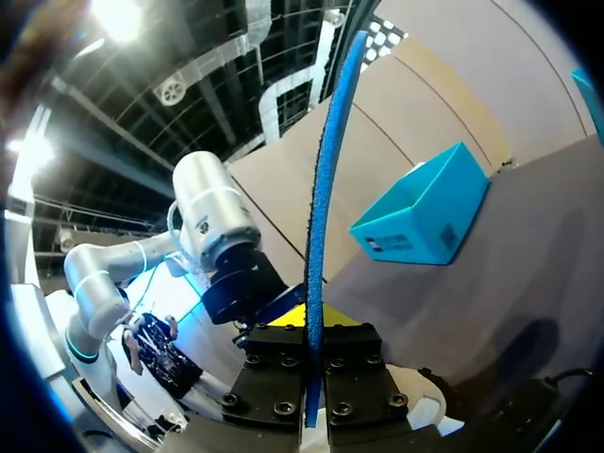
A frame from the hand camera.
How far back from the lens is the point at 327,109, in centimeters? 174.0 centimeters.
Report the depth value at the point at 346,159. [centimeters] I'd say 181.9 centimeters.
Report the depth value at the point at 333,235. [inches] The camera is 69.3 inches from the point at 333,235.
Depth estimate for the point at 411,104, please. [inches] Close to 61.0 inches.
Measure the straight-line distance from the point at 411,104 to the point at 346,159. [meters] approx 0.945 meters
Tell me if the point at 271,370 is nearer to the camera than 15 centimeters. yes
